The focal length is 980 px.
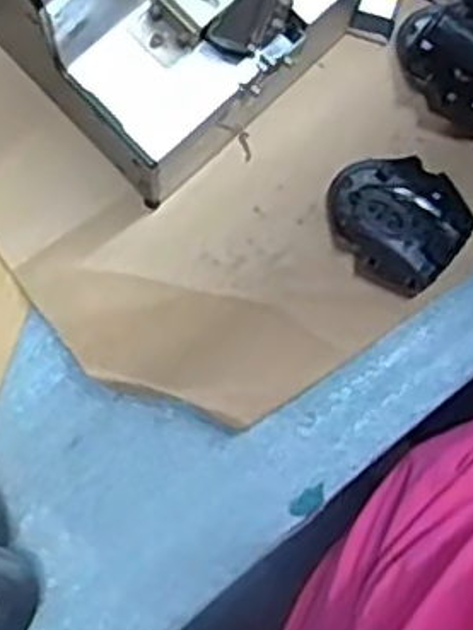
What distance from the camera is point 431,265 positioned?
437 millimetres

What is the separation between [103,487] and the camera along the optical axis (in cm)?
43.2

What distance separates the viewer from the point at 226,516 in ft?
1.42

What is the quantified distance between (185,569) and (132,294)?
0.12 metres

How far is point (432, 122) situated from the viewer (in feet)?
1.49

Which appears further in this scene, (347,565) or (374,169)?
(347,565)

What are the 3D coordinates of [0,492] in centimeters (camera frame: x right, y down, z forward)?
(-10.0, 7.4, 42.4)

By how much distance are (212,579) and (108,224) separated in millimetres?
156

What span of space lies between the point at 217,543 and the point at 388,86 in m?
0.22

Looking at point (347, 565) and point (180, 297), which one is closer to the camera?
point (180, 297)

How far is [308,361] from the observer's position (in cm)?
43.3

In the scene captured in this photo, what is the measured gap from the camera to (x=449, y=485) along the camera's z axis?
49.6cm

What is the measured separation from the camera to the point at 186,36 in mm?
362

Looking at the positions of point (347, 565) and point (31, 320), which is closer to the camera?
point (31, 320)

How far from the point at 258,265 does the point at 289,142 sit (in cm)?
6.0

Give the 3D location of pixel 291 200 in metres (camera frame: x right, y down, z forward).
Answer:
(0.025, -0.052, 0.447)

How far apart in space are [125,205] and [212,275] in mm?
50

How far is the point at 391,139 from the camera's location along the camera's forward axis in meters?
0.45

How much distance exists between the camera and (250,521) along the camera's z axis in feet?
1.42

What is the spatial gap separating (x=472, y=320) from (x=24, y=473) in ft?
0.68

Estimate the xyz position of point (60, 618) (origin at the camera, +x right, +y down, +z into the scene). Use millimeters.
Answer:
(-73, 124, 423)
